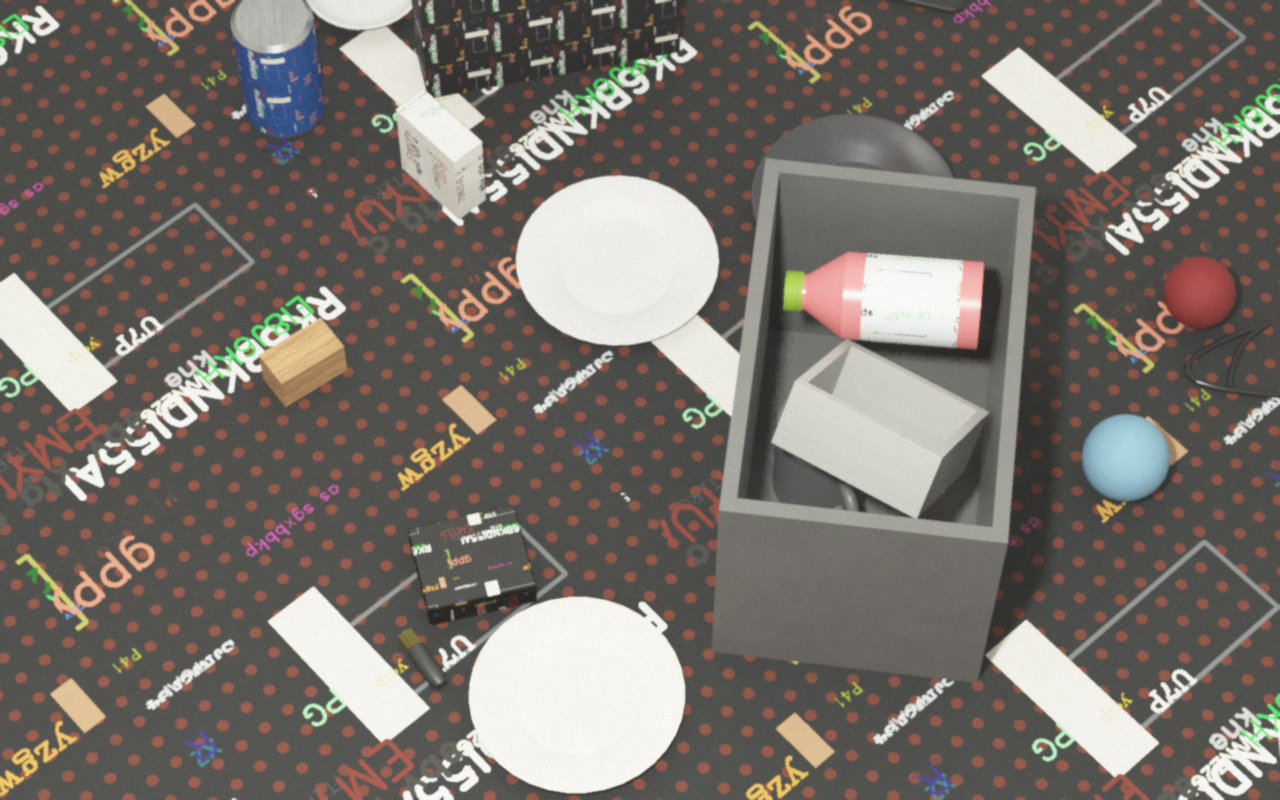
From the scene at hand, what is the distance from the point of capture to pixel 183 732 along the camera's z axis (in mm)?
2330

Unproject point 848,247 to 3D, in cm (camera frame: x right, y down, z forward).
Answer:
(15.9, -11.6, 239.6)

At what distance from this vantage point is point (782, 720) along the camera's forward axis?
7.665 feet

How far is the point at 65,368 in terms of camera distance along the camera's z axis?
2.492m

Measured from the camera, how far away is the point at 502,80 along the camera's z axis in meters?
2.628

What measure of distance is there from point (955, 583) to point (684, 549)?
26.6 cm

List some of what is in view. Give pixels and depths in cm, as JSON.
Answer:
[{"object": "block", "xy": [303, 362], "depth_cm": 245.4}, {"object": "box", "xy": [472, 565], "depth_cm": 237.0}]

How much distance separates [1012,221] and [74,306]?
0.755 m

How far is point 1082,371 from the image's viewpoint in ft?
8.179

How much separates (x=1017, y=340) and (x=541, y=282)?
44.6cm

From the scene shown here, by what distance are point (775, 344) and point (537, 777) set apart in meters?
0.421

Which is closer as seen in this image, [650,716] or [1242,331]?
[650,716]

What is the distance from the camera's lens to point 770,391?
2479mm

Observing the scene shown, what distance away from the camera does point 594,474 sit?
8.017 feet

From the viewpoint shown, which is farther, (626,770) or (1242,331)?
(1242,331)

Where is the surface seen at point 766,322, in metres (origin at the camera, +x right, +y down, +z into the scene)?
(0.098, -0.060, 2.441)

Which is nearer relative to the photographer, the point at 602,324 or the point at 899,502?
the point at 899,502

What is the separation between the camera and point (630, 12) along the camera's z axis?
2.590 metres
